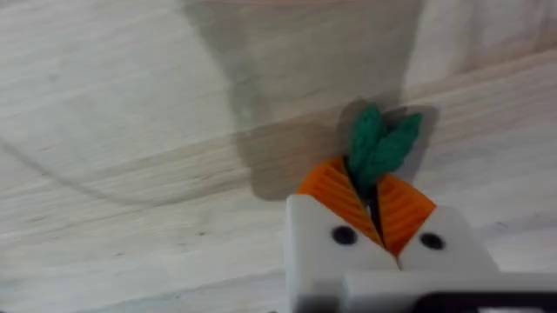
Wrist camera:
est. distance the vegetable at column 381, row 143 to pixel column 553, row 106:
0.10 m.
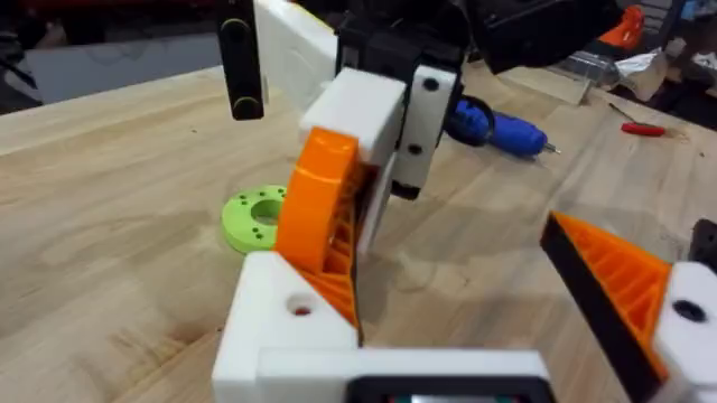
est. distance pixel column 561, row 44 to the lime-green disc at column 257, row 215:
0.29 m.
